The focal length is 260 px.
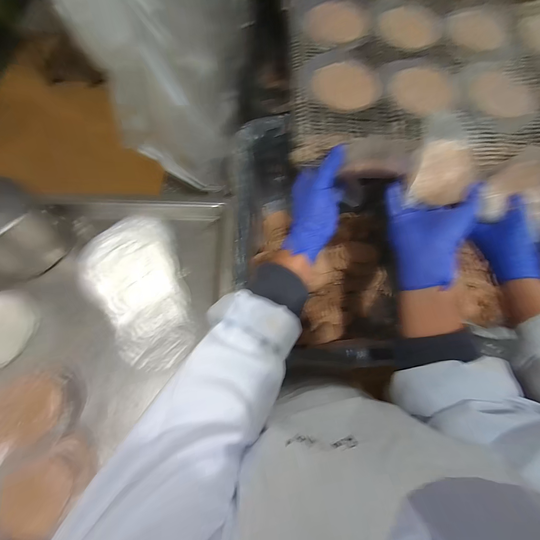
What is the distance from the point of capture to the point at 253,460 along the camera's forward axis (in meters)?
0.195

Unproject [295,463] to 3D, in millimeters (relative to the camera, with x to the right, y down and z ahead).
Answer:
(19, 143, 191)

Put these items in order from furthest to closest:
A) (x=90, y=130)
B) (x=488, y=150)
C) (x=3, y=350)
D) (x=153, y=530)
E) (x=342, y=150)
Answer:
1. (x=90, y=130)
2. (x=3, y=350)
3. (x=488, y=150)
4. (x=342, y=150)
5. (x=153, y=530)

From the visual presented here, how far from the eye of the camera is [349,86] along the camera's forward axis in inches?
14.34

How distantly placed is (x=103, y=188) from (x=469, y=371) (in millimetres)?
2278

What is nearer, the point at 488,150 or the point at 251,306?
the point at 251,306

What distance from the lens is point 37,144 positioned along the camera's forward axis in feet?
5.536

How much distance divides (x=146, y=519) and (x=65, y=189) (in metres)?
2.212

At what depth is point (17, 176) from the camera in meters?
1.590

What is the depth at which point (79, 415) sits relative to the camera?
1.243 ft

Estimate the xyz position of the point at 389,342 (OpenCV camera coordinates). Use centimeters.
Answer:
(18.0, 10.9, 38.7)

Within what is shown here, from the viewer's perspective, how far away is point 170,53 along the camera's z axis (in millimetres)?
563

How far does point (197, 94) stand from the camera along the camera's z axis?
637mm

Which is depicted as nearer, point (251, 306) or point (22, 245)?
point (251, 306)

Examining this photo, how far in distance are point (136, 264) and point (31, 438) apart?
0.274 metres

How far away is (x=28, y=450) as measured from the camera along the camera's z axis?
0.343m

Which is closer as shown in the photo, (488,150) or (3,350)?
(488,150)

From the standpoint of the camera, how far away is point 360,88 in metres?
0.361

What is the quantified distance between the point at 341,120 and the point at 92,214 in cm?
49.9

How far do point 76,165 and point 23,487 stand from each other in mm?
2069

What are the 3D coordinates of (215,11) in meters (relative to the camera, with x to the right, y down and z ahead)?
(-0.113, -0.536, 0.534)

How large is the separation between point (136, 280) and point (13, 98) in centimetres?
225.6

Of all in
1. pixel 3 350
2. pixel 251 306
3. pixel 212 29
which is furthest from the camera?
pixel 212 29
